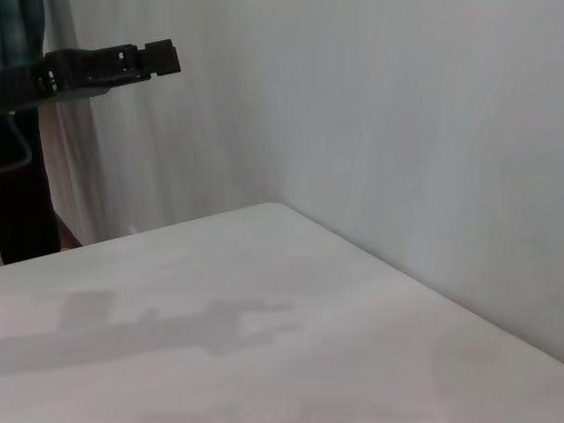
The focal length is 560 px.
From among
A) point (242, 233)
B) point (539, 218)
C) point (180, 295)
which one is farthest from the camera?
point (242, 233)

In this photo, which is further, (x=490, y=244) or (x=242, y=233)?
(x=242, y=233)

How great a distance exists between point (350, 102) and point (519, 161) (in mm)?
230

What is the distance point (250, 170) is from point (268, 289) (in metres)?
0.327

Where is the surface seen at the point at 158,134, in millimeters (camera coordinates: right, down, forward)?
(-267, -166, 1221)

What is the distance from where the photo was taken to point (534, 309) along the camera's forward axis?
511mm

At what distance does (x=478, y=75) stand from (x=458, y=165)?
0.292ft

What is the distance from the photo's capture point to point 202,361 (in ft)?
1.664

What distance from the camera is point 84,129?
1738 mm

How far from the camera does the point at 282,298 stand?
23.68 inches

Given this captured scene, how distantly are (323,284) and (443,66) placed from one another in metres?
0.260

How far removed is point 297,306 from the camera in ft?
1.926

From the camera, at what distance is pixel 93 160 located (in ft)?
5.719

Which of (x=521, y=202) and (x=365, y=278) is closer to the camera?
(x=521, y=202)

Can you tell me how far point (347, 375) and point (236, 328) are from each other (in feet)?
0.409

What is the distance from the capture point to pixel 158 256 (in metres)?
0.699

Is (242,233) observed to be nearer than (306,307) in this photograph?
No

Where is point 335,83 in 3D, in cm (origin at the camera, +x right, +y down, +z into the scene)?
(6.4, -15.4, 67.6)

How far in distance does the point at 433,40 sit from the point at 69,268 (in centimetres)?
47.8

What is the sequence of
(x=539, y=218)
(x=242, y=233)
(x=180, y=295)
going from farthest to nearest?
(x=242, y=233) → (x=180, y=295) → (x=539, y=218)

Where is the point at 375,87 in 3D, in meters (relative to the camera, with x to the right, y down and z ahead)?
(0.102, -0.137, 0.620)

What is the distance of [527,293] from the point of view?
1.688 feet

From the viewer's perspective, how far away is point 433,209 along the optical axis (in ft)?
1.932
